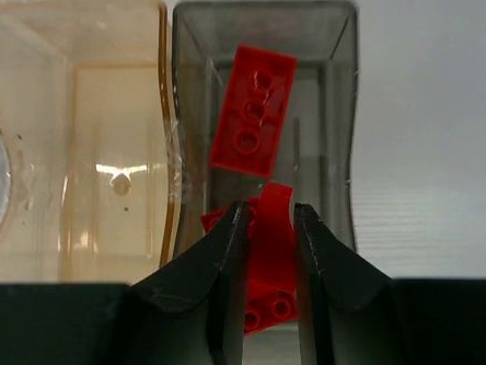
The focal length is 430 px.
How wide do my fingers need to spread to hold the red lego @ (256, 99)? around 3.2 centimeters
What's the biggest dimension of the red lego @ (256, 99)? around 6.3 centimeters
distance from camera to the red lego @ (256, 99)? around 22.1 centimeters
